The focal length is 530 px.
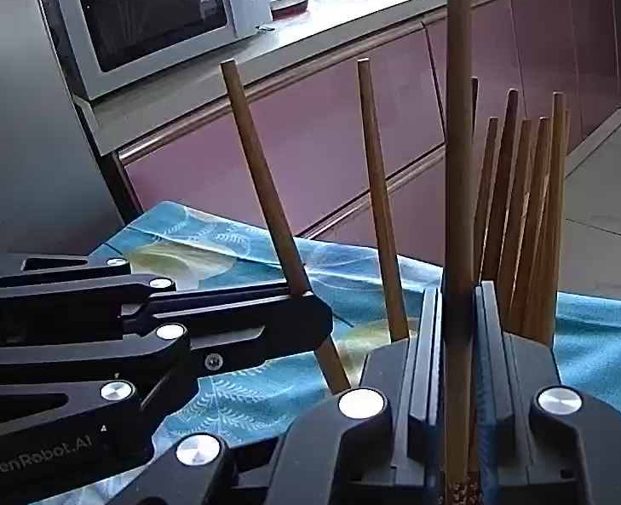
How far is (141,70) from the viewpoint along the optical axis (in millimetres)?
961

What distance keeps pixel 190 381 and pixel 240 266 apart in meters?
0.368

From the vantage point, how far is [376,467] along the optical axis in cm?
7.6

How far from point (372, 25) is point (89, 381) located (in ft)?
3.348

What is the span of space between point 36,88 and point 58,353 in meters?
0.628

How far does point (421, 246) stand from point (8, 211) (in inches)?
37.57

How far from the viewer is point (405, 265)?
1.353 feet

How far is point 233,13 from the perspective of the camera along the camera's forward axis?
0.957m

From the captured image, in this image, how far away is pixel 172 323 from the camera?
0.464ft

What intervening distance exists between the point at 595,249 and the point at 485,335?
1.485 meters

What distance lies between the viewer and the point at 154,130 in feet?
2.741

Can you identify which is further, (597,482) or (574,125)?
(574,125)

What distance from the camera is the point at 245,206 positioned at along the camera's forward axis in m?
0.961

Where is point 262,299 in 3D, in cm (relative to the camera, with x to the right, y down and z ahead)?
(-1.4, 1.4, 15.2)

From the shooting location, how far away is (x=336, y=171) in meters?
1.064

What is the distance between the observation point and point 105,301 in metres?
0.156

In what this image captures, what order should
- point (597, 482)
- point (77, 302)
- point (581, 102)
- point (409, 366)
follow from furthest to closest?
point (581, 102) > point (77, 302) > point (409, 366) > point (597, 482)

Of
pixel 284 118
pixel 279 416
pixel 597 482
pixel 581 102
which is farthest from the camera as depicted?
pixel 581 102

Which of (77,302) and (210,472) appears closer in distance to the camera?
(210,472)

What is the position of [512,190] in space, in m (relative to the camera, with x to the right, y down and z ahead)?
(0.061, -0.019, 0.151)

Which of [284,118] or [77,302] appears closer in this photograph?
[77,302]

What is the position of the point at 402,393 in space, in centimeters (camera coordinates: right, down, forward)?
(1.5, 2.5, 9.0)

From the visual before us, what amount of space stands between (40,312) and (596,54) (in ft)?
6.314
